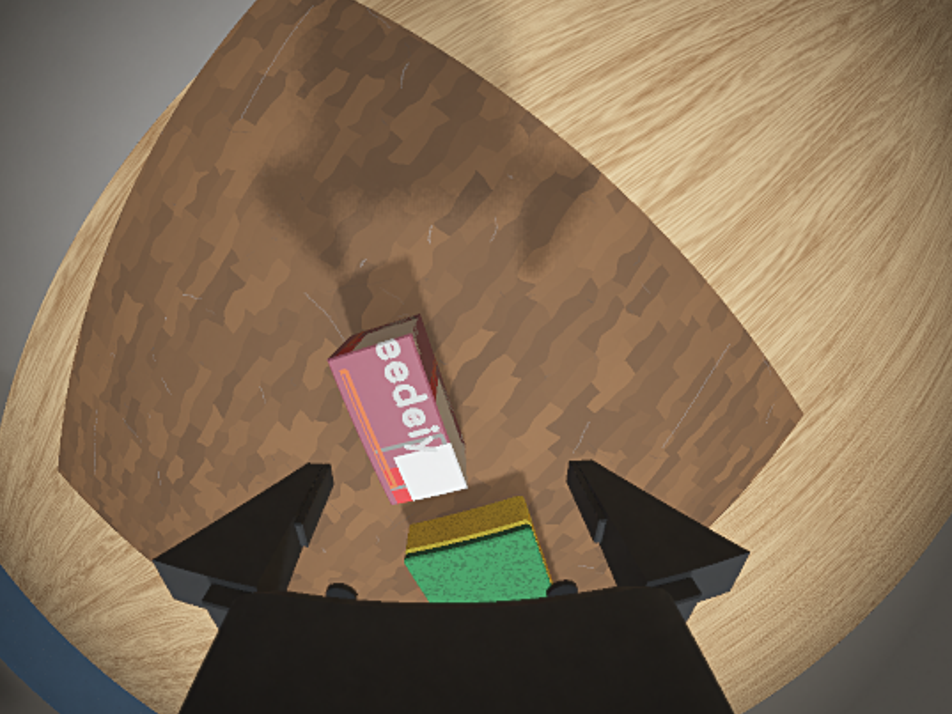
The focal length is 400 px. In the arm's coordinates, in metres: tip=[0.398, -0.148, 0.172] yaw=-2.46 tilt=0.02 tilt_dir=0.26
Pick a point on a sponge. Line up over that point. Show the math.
Sponge: at (479, 555)
Going straight down, the gripper lands at: (451, 380)
Error right in the image ≈ 0.013 m
Error up in the image ≈ -0.084 m
Image right, in the arm's axes = (cos(yaw), sin(yaw)) = (cos(-2.46), sin(-2.46)) = (-0.777, -0.630)
Image up, in the arm's axes = (-sin(yaw), cos(yaw)) = (0.630, -0.777)
Move = error right × image right + error up × image up = 0.013 × (-0.777, -0.630) + (-0.084) × (0.630, -0.777) = (-0.063, 0.057) m
Goal = tip + move = (0.398, -0.148) + (-0.063, 0.057) = (0.335, -0.091) m
Length of the move = √((-0.063)² + 0.057²) = 0.085 m
Lined up already (within 0.02 m)? 0.085 ≥ 0.02, so no
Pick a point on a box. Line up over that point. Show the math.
Box: at (401, 410)
Going straight down, the gripper lands at: (451, 380)
Error right in the image ≈ -0.019 m
Error up in the image ≈ 0.002 m
Image right, in the arm's axes = (cos(yaw), sin(yaw)) = (cos(-2.46), sin(-2.46)) = (-0.777, -0.630)
Image up, in the arm's axes = (-sin(yaw), cos(yaw)) = (0.630, -0.777)
Move = error right × image right + error up × image up = -0.019 × (-0.777, -0.630) + 0.002 × (0.630, -0.777) = (0.016, 0.010) m
Goal = tip + move = (0.398, -0.148) + (0.016, 0.010) = (0.414, -0.138) m
Length of the move = √(0.016² + 0.010²) = 0.019 m
Lined up already (within 0.02 m)? 0.019 < 0.02, so yes
